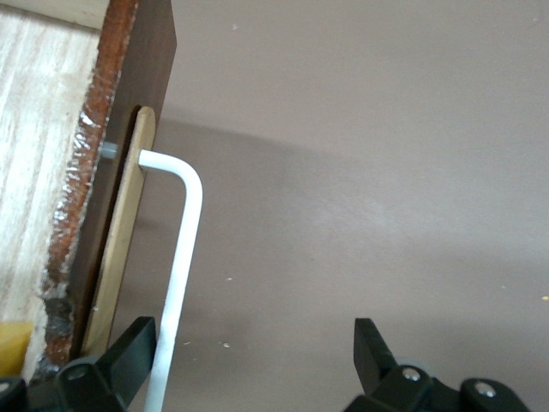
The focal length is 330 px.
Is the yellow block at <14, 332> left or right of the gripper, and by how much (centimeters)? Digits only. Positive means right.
-10.4
